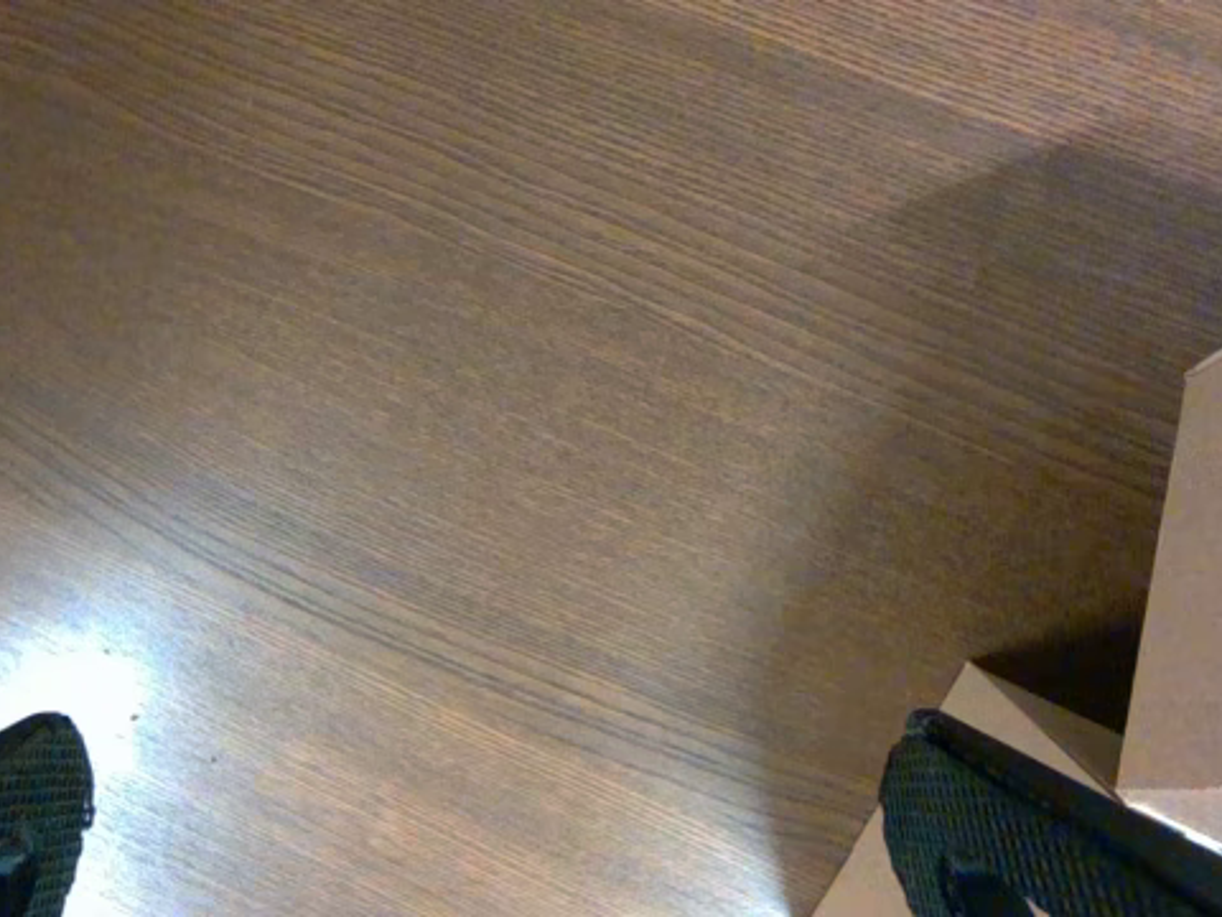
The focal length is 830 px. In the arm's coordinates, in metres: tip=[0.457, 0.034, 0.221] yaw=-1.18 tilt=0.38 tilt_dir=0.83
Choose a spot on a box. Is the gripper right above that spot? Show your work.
Box: at (1220, 737)
Going straight down, the gripper lands at: (600, 483)
Offset right in the picture: about 0.147 m
Offset up in the picture: about -0.037 m
Picture right, in the arm's axes = (cos(yaw), sin(yaw)) = (cos(-1.18), sin(-1.18)) = (0.381, -0.925)
Picture up, in the arm's axes = (-sin(yaw), cos(yaw)) = (0.925, 0.381)
Move = offset right * picture right + offset up * picture up = 0.147 * (0.381, -0.925) + (-0.037) * (0.925, 0.381) = (0.022, -0.150) m
Goal = tip + move = (0.457, 0.034) + (0.022, -0.150) = (0.479, -0.116) m
Distance to move = sqrt(0.022^2 + (-0.150)^2) = 0.152 m
Lined up (within 0.02 m)? 0.152 >= 0.02, so no
